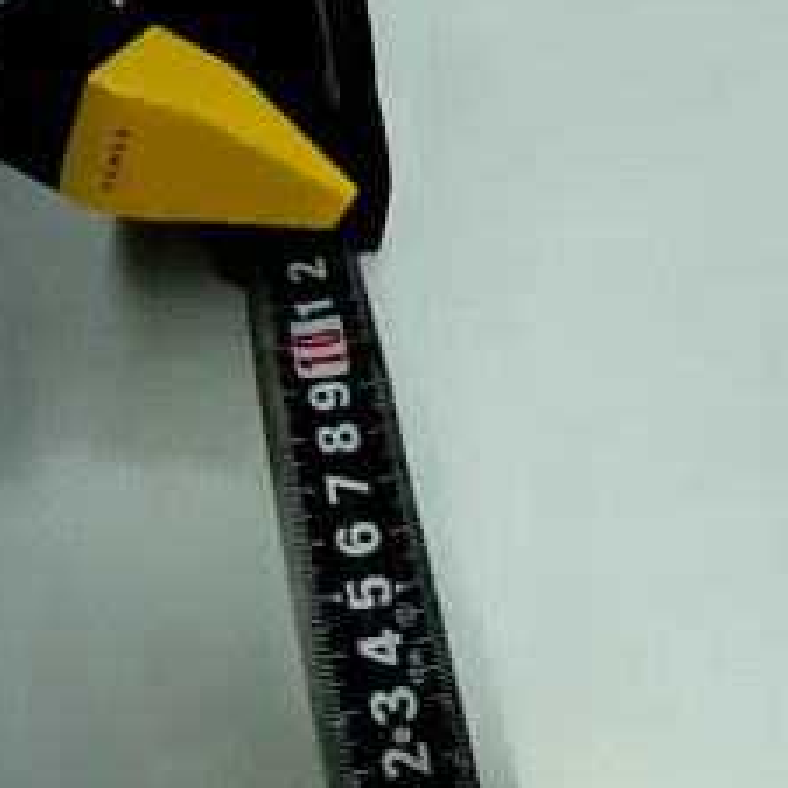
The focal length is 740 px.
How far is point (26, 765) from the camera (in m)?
0.129
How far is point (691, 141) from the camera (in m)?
0.172
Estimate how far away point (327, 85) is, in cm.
12.9
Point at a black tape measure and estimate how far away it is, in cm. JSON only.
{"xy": [372, 635], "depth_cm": 11.4}
